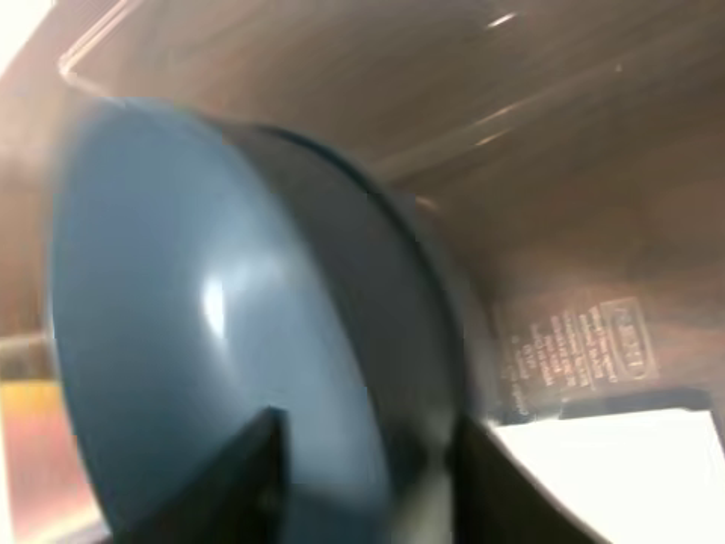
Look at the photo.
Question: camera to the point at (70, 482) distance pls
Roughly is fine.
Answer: The camera is 232 millimeters from the point at (70, 482).

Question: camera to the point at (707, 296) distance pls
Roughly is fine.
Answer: The camera is 144 millimeters from the point at (707, 296).

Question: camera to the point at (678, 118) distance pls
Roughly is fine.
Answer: The camera is 148 millimeters from the point at (678, 118).

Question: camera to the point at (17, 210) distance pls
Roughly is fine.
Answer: The camera is 386 millimeters from the point at (17, 210).

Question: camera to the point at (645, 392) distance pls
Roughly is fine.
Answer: The camera is 153 millimeters from the point at (645, 392).

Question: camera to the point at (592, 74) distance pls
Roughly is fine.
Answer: The camera is 161 millimeters from the point at (592, 74).

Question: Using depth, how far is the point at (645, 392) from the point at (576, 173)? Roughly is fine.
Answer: Best guess: 74 millimeters.

